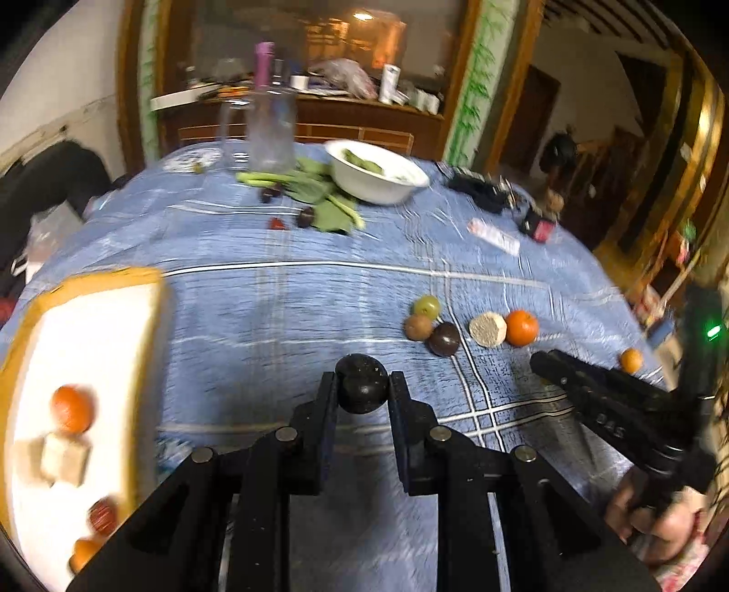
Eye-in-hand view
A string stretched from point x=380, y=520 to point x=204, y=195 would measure 42.8cm.
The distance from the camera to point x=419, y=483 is 6.3cm.
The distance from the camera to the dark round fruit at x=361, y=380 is 11.6cm.
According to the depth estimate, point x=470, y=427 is 17.7cm from the camera.
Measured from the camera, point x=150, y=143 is 93.3cm away.
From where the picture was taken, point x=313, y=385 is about 18.2cm away.
